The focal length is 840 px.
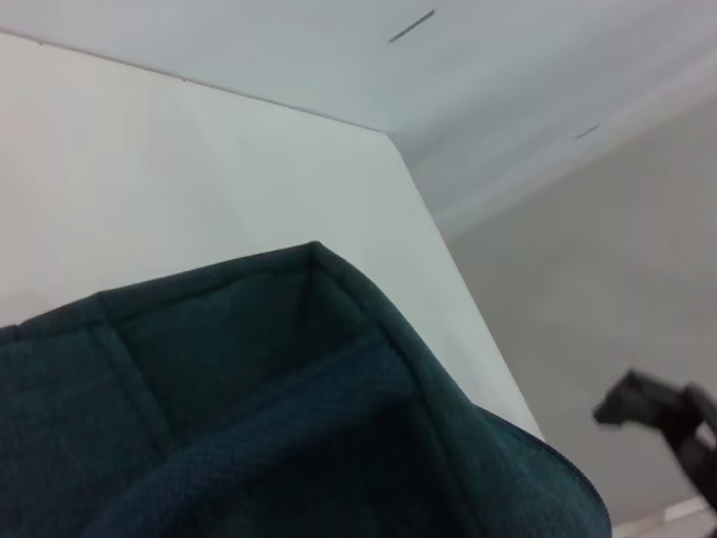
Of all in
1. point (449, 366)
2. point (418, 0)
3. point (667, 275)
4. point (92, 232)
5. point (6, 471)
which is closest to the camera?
point (6, 471)

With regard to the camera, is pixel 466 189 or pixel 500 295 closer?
pixel 466 189

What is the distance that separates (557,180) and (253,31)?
110.7 cm

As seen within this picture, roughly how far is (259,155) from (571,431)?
4.106ft

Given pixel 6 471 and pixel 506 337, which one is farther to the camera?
pixel 506 337

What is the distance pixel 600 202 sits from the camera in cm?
158.1

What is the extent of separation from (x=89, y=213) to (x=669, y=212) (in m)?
1.309

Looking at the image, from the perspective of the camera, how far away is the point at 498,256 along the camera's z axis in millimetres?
1670

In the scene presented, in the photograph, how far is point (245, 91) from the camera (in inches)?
25.75

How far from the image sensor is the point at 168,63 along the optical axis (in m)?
0.562

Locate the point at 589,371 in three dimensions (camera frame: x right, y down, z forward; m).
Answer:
(0.447, 0.199, 1.671)

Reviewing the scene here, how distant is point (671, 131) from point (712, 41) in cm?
42.1

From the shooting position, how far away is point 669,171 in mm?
1531

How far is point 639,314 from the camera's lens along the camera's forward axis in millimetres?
1613

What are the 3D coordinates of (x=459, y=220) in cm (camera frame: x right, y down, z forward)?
(18.5, -8.9, 155.7)

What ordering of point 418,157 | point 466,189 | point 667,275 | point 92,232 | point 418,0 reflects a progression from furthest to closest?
point 667,275 → point 466,189 → point 418,157 → point 418,0 → point 92,232

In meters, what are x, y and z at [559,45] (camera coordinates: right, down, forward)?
(0.203, -0.227, 0.864)

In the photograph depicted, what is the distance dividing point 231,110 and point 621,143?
3.465ft

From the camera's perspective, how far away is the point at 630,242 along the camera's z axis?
1.583 meters

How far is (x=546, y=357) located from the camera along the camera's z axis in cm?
168.9

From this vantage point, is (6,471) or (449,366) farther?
(449,366)

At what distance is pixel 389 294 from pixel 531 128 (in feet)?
1.650

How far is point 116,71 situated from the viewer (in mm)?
527
